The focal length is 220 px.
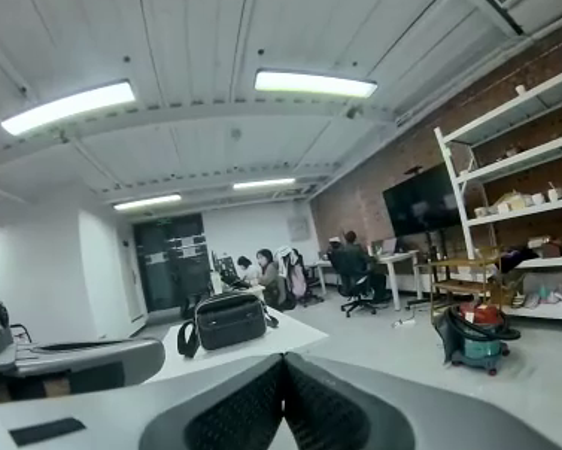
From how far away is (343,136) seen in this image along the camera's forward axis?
3297mm

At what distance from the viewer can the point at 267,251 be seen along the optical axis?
2684 mm

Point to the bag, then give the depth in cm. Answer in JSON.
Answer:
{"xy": [227, 319], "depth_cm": 67.5}

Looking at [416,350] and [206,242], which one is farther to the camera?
[206,242]

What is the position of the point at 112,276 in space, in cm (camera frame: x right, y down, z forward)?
(-282.8, 80.3, 320.6)

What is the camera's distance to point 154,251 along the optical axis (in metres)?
4.42

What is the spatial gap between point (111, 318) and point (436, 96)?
536.9cm

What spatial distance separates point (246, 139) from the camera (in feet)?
9.84

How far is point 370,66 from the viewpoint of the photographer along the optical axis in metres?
1.92

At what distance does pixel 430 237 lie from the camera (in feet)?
7.71

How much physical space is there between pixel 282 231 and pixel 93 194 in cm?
376.4

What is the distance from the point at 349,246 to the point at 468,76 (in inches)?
97.85

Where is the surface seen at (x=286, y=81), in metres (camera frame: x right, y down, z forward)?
(0.039, -1.129, 1.619)

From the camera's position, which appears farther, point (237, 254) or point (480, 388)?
point (237, 254)

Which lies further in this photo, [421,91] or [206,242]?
[206,242]

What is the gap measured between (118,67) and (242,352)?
216.0 centimetres

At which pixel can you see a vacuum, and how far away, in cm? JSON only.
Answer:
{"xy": [482, 338], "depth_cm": 88.1}

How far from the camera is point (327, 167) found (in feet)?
14.46

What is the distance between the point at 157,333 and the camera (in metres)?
3.38
